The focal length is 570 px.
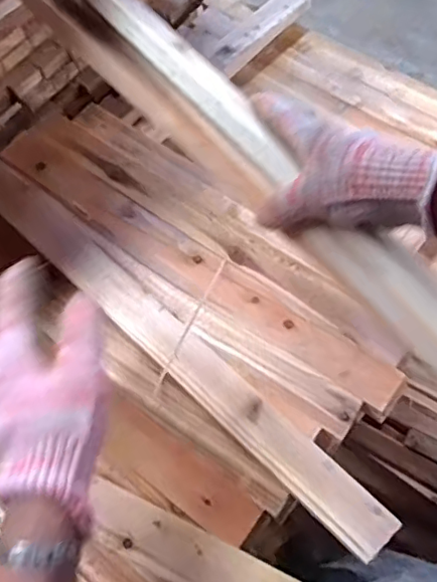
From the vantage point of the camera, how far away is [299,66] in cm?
77.6

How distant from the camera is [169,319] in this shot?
0.549m

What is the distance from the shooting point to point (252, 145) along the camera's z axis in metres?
0.449

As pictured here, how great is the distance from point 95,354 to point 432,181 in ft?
0.784

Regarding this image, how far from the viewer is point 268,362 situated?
539 mm

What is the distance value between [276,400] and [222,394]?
5.1 centimetres

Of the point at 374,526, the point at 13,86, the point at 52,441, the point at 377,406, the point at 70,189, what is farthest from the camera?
the point at 13,86

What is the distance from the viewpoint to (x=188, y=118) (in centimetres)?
47.5

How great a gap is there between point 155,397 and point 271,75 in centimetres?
47.8

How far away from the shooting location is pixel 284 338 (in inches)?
21.60

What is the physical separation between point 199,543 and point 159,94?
368 mm

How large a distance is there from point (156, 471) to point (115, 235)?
0.244 meters

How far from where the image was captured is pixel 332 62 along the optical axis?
2.553 ft

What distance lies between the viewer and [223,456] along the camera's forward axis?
0.505 metres

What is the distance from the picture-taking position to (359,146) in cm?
38.8

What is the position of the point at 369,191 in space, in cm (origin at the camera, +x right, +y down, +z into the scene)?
(10.1, -6.7, 38.1)

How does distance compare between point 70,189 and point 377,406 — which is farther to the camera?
point 70,189

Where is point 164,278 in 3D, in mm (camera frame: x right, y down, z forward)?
(-54, -12, 577)

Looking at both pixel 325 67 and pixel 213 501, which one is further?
pixel 325 67

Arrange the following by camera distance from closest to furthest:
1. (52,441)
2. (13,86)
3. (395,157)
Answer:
1. (52,441)
2. (395,157)
3. (13,86)

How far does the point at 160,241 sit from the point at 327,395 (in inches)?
9.10

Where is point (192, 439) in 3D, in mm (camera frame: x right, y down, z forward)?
(-22, 130, 512)

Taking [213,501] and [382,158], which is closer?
[382,158]
